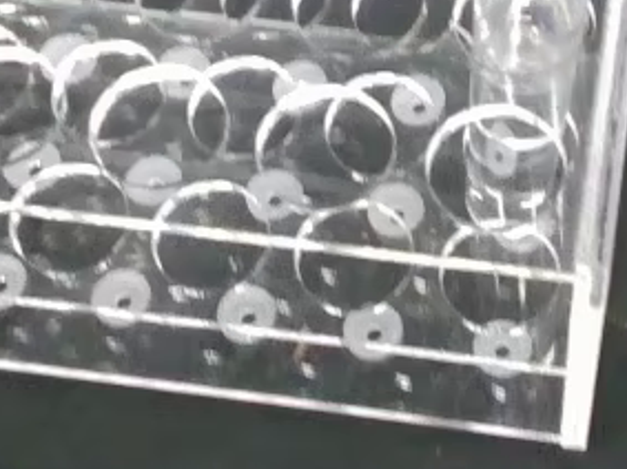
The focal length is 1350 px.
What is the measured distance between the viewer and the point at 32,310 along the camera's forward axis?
0.258 m

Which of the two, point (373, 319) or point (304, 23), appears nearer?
point (373, 319)

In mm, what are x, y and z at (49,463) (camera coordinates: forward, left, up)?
(245, 46, -41)

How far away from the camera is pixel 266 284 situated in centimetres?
25.4

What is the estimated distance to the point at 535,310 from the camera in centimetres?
24.5

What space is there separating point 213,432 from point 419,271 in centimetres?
4.8

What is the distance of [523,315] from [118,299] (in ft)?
0.246

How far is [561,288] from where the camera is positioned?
246 millimetres

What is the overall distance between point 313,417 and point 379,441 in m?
0.013

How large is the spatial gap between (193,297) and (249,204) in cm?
2.1

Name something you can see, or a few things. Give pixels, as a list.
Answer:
- thin clear test tube [528, 38]
- clear plastic rack [176, 171]

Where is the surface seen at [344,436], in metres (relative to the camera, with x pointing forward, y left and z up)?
(0.240, -0.005, -0.036)

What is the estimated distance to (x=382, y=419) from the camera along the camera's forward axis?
24.1 cm

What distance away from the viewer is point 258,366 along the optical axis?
24.8 cm

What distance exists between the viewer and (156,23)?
0.285 meters

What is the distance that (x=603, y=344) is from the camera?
0.243m

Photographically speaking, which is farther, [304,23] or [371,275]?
[304,23]

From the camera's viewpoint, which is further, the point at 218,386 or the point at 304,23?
the point at 304,23
